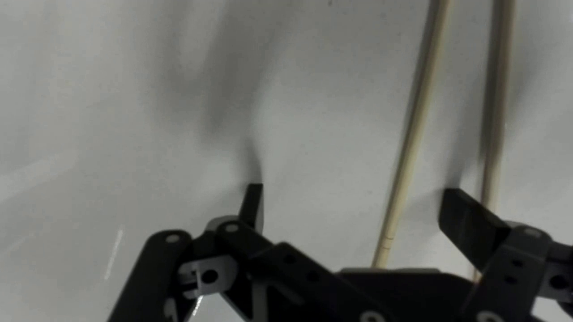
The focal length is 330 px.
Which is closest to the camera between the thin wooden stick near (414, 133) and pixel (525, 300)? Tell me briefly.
Should be pixel (525, 300).
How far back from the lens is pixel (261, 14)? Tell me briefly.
I'd say 5.4 inches.
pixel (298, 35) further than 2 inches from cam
Yes.
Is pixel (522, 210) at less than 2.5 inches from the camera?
No.
